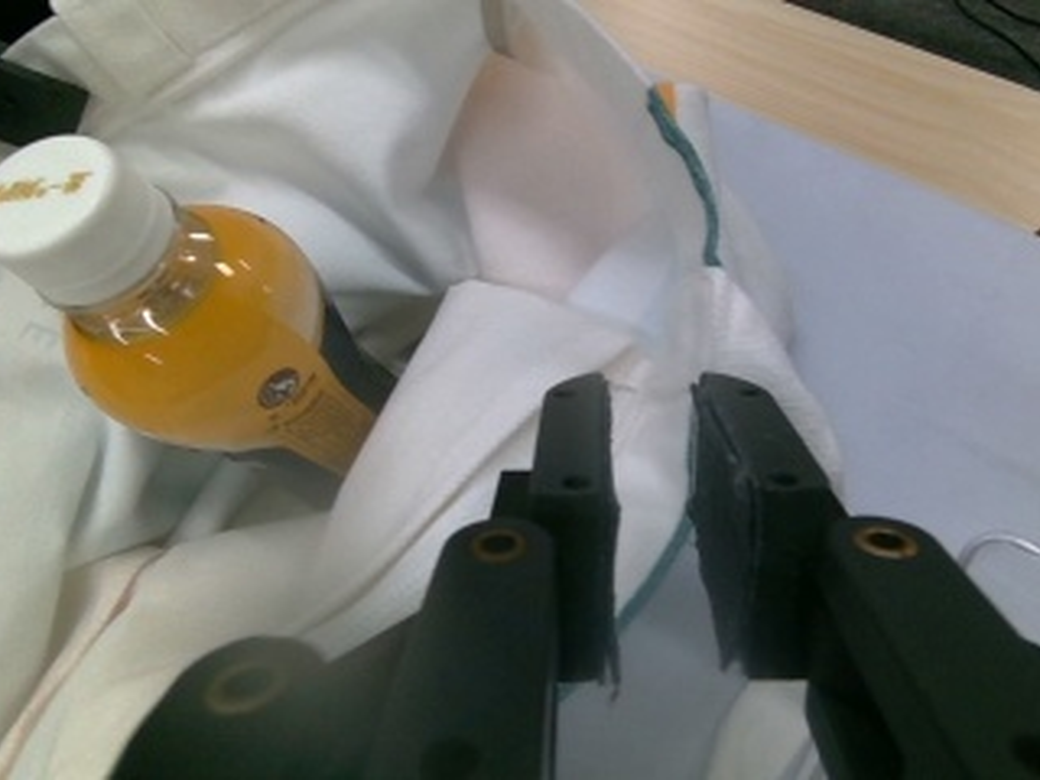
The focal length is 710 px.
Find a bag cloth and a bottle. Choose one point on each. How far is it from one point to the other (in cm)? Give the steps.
Bag cloth: pixel (446, 134), depth ~ 23.8 cm
Bottle: pixel (216, 359), depth ~ 15.7 cm
Gap in the image plane ~ 8.6 cm
Depth gap = 23.8 - 15.7 = 8.1 cm
Distance = sqrt(gap in the image plane**2 + depth gap**2) = sqrt(8.6**2 + 8.1**2) = 11.8 cm
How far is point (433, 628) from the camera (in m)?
0.06
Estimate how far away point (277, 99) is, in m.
0.22
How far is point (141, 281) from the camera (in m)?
0.14
